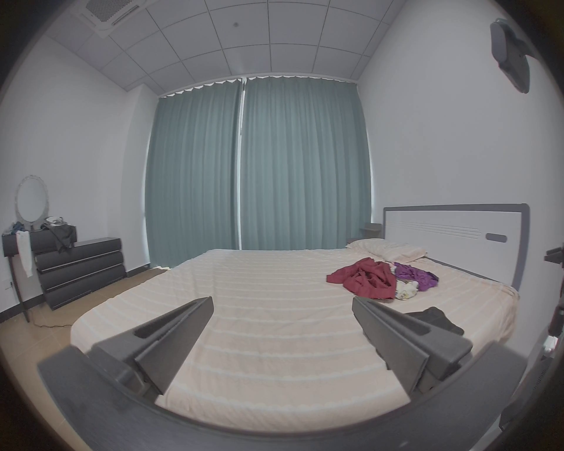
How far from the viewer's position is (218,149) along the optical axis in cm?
181.8

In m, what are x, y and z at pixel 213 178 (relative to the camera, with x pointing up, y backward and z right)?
(0.614, -1.851, -0.885)

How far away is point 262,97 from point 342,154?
1396mm

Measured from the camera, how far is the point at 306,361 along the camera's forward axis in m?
0.316

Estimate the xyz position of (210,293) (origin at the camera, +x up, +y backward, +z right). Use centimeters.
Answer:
(-32.7, -65.6, -33.9)

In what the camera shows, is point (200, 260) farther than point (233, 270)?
Yes

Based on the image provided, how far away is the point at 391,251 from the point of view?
40.91 inches

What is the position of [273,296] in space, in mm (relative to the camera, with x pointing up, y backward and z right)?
(-333, -676, -39)

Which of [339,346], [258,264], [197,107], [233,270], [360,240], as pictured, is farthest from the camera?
[197,107]

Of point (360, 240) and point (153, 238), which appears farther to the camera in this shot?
point (153, 238)

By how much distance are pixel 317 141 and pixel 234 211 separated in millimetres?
1414

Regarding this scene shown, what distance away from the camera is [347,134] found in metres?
1.823

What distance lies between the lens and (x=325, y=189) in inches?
73.93

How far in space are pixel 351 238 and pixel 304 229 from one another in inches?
27.09

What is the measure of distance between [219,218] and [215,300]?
145.8cm

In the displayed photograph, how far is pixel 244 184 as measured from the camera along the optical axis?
73.32 inches

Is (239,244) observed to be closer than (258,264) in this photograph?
No

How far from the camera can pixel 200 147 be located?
1810 millimetres

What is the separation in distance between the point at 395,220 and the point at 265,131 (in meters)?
1.897

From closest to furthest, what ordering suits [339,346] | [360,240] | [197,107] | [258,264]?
[339,346]
[258,264]
[360,240]
[197,107]

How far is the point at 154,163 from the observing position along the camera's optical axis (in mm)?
1812

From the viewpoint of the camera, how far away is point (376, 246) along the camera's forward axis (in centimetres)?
122.0

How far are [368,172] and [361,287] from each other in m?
1.805
